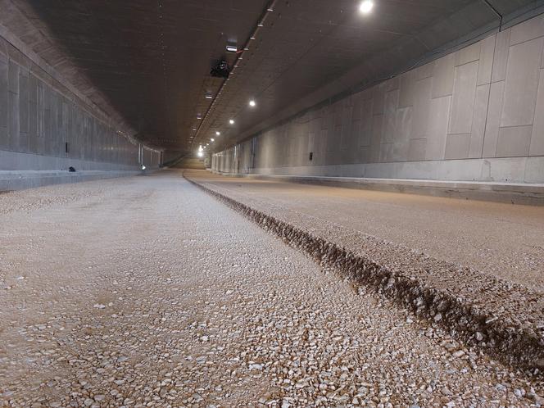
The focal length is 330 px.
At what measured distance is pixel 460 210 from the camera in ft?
19.1

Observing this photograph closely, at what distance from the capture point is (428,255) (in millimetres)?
2273

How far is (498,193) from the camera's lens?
26.3ft

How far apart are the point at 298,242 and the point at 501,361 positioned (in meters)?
1.99

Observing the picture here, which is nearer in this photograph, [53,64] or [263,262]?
[263,262]

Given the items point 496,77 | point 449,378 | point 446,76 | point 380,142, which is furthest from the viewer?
point 380,142

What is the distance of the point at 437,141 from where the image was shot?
11094mm

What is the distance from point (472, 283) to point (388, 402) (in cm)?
101

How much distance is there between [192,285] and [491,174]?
9688 millimetres

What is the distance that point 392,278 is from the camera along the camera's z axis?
190cm

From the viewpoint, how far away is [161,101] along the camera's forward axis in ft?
80.1

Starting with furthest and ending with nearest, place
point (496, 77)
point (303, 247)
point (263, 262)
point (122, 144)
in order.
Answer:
point (122, 144) → point (496, 77) → point (303, 247) → point (263, 262)

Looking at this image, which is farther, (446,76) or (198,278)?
(446,76)

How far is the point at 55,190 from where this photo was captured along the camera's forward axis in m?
9.52

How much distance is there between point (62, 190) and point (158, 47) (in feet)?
24.4

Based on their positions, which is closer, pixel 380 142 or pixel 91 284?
pixel 91 284

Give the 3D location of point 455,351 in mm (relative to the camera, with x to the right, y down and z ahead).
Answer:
(722, 581, 1301)

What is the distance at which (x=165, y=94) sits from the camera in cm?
2228

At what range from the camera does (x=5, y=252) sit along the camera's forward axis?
259cm

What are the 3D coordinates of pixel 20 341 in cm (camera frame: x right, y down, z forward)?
(-97, 53, 128)

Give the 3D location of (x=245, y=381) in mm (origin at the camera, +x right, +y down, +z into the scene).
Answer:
(-87, 582, 1087)

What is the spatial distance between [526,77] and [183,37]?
11.2 m

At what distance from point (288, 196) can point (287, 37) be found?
758 cm
